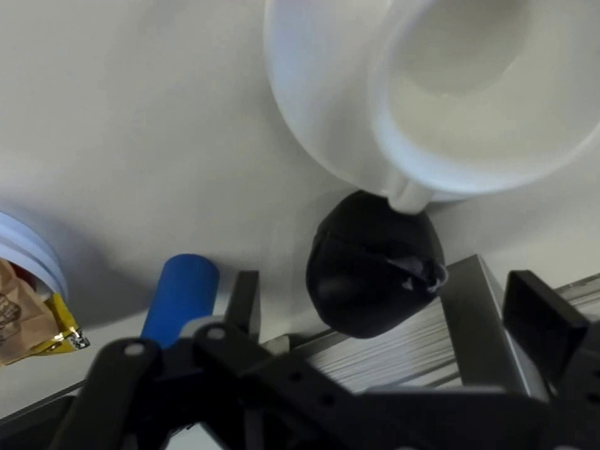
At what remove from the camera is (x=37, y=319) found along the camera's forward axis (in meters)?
0.215

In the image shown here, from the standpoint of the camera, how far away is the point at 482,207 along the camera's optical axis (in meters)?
0.206

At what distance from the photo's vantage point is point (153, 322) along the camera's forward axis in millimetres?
199

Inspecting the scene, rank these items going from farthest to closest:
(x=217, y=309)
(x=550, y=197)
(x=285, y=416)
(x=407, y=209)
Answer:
(x=217, y=309) → (x=550, y=197) → (x=407, y=209) → (x=285, y=416)

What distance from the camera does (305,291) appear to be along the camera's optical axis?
24.5 centimetres

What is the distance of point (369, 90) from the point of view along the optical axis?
11.8cm

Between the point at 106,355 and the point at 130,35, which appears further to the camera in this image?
the point at 130,35

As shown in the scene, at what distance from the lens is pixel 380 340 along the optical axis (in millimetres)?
238

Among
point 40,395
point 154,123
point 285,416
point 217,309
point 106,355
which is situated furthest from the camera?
point 40,395

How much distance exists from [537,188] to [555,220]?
2.3cm

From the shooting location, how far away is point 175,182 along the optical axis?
0.653 ft

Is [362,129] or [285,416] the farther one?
[362,129]

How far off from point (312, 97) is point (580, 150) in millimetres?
80

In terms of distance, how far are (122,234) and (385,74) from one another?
155 millimetres

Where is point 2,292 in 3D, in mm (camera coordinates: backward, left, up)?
(-211, 137, -31)

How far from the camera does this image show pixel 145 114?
0.178m

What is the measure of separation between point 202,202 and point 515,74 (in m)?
0.133

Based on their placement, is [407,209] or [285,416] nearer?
[285,416]

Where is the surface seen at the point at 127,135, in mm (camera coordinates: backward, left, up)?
(-184, 69, 36)

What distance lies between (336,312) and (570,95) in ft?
0.356

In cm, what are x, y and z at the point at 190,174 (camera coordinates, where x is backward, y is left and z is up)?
(-19.6, 4.7, 2.2)

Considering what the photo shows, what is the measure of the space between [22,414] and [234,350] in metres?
0.326

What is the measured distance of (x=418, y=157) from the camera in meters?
0.130
